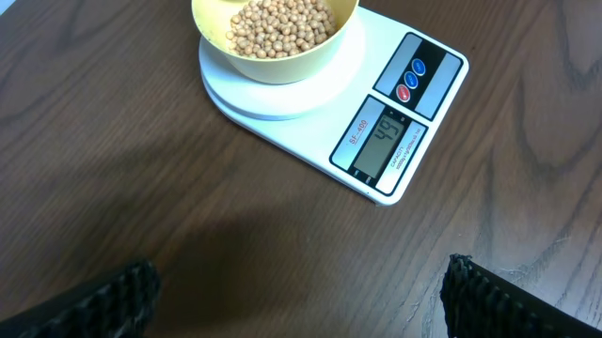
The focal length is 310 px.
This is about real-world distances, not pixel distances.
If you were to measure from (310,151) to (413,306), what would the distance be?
13.6cm

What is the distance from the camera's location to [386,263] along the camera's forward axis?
227 mm

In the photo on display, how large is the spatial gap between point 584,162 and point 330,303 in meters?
0.228

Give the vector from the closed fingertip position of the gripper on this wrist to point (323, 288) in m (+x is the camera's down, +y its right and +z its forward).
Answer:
(0.054, 0.016, 0.130)

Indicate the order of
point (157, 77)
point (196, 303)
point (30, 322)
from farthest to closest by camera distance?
point (157, 77), point (196, 303), point (30, 322)

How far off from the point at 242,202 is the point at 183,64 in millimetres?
158

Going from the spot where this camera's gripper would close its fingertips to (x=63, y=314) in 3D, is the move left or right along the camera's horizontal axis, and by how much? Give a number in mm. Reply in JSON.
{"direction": "left", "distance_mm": 48}

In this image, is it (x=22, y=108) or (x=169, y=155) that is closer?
(x=169, y=155)

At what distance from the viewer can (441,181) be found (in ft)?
0.799

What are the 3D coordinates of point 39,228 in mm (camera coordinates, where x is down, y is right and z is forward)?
(51, -227, 261)

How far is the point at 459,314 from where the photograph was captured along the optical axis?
9.1cm

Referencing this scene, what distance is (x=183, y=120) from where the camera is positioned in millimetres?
283

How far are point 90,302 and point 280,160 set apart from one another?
0.651ft

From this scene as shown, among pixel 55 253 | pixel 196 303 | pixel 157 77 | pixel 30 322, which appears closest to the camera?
pixel 30 322

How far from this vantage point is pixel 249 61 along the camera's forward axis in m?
0.199

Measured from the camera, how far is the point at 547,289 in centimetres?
21.3

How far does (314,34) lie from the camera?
247 mm

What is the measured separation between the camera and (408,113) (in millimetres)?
248

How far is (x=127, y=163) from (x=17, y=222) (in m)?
0.106

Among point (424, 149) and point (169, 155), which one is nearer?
point (424, 149)

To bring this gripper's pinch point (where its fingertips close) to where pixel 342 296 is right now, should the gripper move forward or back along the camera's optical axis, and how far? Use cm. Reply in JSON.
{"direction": "forward", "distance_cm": 12.7}

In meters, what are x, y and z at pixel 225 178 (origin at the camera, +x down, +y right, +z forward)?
(0.008, -0.066, 0.260)

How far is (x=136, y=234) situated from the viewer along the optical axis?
0.251 meters

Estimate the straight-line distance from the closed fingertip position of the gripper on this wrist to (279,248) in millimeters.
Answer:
146

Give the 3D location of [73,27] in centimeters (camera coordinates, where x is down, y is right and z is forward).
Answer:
(-15.7, -25.3, 33.4)

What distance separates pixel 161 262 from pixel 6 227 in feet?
0.490

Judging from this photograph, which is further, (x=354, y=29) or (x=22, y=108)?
(x=22, y=108)
